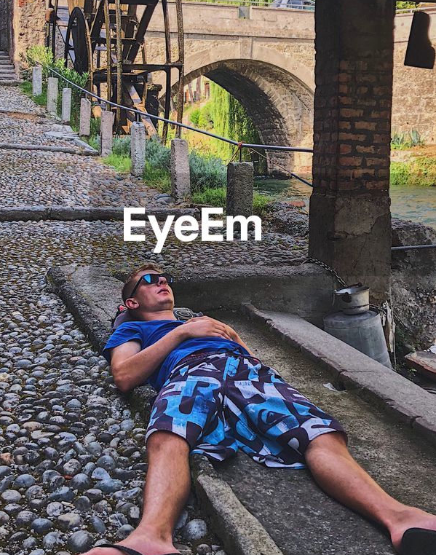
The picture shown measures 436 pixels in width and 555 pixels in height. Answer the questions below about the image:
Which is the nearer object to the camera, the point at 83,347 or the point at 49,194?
the point at 83,347

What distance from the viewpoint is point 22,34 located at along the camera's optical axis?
19210mm

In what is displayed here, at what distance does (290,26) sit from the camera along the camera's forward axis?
24151 millimetres

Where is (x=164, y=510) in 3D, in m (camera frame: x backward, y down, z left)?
(-2.03, 0.64, 0.15)

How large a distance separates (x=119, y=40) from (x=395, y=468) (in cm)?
1130

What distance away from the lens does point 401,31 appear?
85.5 feet

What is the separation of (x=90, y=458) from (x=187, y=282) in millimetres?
2292

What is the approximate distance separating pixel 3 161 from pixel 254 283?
21.3 feet

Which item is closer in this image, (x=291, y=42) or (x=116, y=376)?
(x=116, y=376)

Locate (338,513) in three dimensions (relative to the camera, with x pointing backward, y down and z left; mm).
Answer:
(-2170, 692, -352)

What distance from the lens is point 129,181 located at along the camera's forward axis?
9813mm

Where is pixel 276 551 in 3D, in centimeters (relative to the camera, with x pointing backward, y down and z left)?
(-191, 71, -15)

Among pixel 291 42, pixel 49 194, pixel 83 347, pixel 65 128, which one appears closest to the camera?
pixel 83 347

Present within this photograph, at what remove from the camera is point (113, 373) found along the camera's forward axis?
109 inches

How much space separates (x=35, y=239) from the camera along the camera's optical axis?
6558 millimetres

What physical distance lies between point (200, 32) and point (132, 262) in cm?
1890

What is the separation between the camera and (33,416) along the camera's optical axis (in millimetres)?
2878

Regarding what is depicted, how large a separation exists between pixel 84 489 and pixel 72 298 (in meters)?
2.07

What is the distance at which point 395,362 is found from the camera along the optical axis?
6.16m

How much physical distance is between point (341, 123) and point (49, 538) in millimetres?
4016

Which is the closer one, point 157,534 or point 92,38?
point 157,534

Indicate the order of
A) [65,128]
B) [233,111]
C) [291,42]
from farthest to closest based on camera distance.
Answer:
[233,111]
[291,42]
[65,128]

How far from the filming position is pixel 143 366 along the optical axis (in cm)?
270
